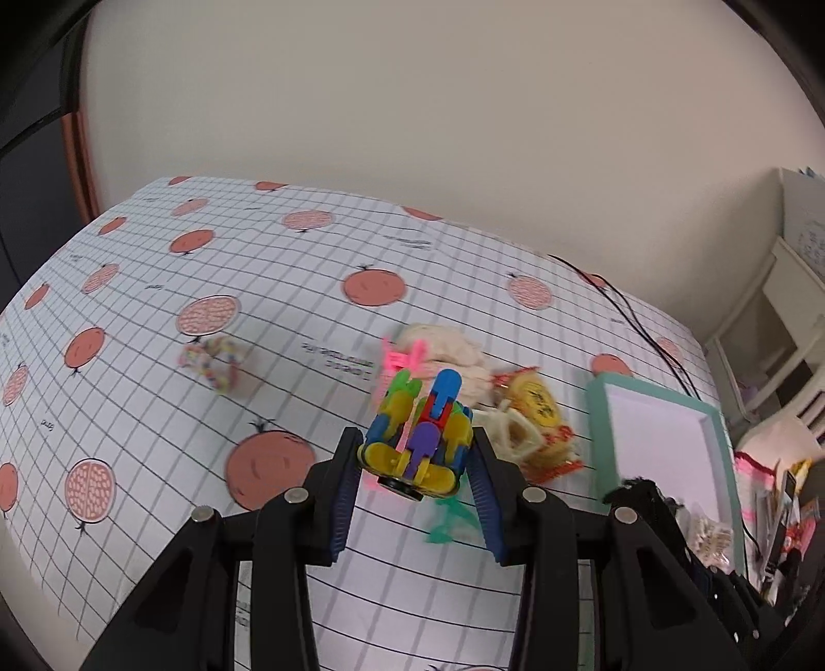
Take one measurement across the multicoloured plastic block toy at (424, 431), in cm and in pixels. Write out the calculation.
True size ≈ 3.4 cm
Opposite edges: (378, 409), (467, 451)
Apparent size = √((467 − 378)² + (451 − 409)²) = 98 px
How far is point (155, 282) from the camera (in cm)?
29.3
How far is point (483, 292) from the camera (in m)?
0.362
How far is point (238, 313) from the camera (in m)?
0.283
